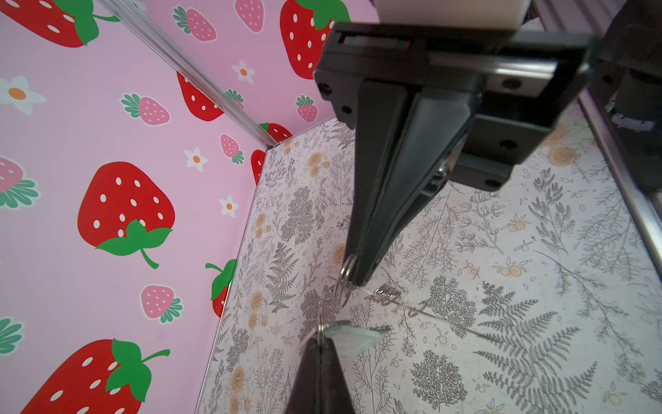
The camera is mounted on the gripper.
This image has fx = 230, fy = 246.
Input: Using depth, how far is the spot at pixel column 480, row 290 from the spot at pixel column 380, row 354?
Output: About 16.3 cm, straight-line.
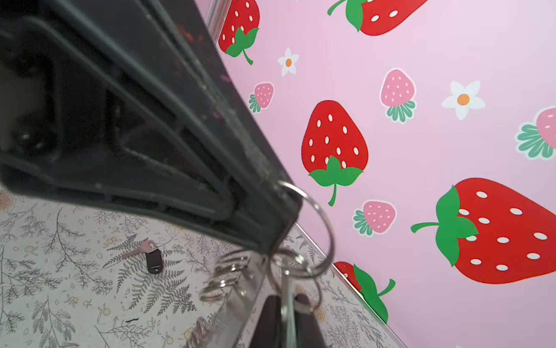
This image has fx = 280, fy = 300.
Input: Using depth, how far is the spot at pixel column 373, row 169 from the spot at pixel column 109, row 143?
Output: About 56.4 cm, straight-line.
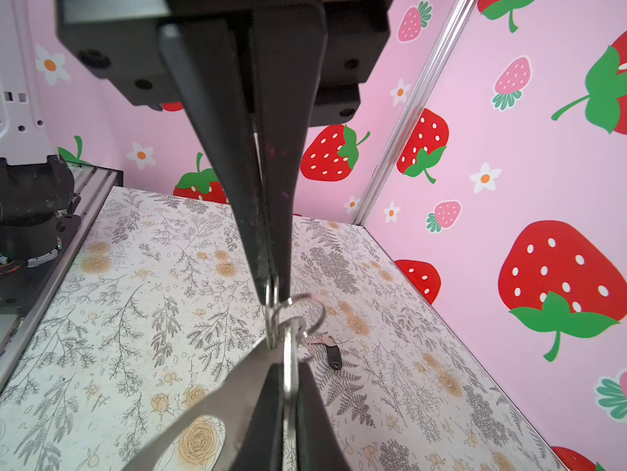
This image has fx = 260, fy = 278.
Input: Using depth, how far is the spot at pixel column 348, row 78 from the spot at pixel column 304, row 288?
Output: About 44.9 cm, straight-line.
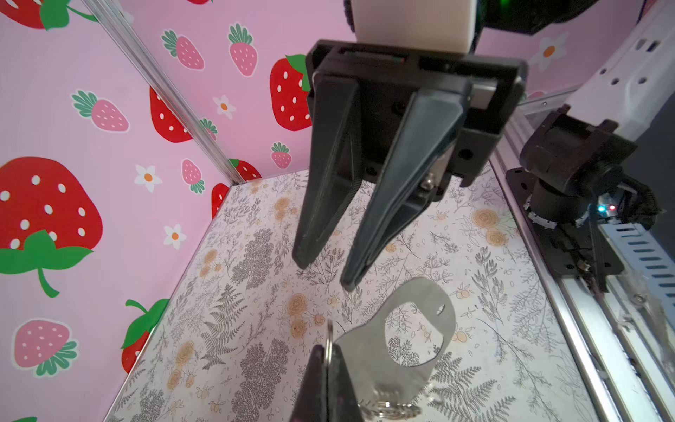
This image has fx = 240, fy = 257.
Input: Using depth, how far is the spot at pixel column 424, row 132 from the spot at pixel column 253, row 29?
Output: About 57.8 cm, straight-line.
